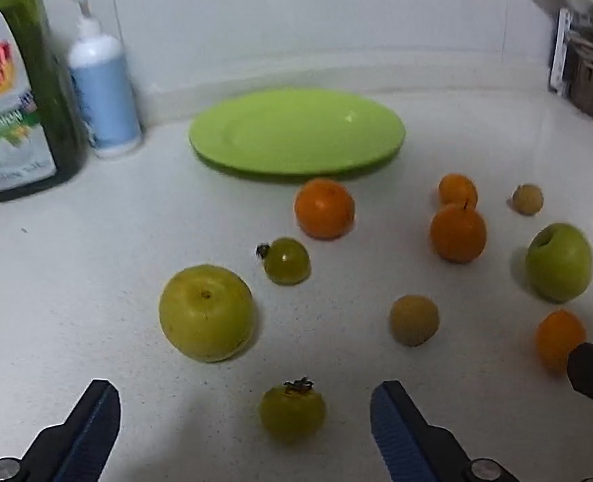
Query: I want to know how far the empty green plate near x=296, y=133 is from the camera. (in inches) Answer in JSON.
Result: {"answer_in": 17.2}
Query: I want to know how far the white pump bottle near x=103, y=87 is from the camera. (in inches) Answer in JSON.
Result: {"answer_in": 14.5}
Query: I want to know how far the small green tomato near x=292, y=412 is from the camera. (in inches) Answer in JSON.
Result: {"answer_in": 6.5}
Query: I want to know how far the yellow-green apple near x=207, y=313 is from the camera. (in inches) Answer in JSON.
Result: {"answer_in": 7.4}
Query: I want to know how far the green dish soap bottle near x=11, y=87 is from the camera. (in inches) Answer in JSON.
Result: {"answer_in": 11.8}
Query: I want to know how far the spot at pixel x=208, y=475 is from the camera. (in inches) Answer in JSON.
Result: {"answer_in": 6.4}
